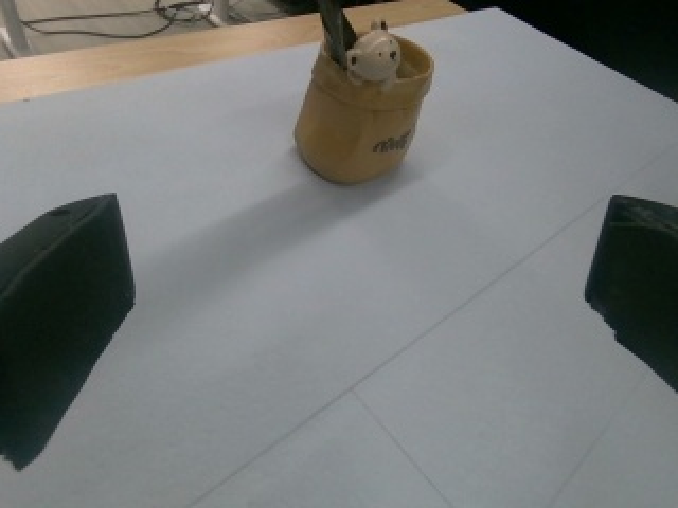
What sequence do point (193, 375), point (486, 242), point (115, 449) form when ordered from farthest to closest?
point (486, 242)
point (193, 375)
point (115, 449)

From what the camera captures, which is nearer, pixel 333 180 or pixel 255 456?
pixel 255 456

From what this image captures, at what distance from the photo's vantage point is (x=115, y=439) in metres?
0.184

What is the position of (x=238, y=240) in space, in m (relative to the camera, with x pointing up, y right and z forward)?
(0.008, -0.059, 0.268)

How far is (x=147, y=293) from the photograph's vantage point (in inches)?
9.13

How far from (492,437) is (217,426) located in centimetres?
12.7

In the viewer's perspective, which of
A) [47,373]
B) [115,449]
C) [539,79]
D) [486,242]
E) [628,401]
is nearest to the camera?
[47,373]

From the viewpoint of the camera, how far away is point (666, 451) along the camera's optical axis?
229 millimetres

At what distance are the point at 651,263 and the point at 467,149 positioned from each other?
327mm

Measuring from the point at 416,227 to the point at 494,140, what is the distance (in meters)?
0.150

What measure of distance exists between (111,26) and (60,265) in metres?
2.008

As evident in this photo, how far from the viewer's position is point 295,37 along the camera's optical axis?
511mm

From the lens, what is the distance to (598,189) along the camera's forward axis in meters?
0.379

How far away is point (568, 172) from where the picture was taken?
0.388 metres

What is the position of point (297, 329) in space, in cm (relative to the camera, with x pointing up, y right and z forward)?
(-3.9, -2.1, 23.6)

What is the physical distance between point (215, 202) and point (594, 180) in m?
0.309

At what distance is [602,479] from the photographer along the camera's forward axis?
21.3 centimetres

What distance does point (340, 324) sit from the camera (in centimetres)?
24.3

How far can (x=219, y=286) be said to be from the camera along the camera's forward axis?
0.244 metres

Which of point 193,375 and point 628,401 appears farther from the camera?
point 628,401

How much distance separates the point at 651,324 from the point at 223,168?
0.276 m

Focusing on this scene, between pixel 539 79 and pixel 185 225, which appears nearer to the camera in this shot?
pixel 185 225

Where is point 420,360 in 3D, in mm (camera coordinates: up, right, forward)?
(-55, 42, 238)
